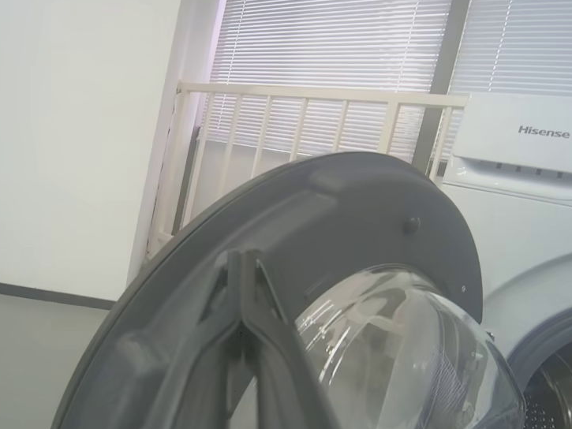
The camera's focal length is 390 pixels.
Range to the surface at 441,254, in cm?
It's roughly 34.7 cm from the lens.
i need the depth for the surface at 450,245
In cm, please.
Maybe 35.6 cm.
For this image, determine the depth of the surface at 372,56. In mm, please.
I'd estimate 1547 mm.
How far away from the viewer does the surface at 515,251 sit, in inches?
Its depth is about 19.7 in.
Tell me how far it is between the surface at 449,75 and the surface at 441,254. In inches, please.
Roughly 49.2 in.
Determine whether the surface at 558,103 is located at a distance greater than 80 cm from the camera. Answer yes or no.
no
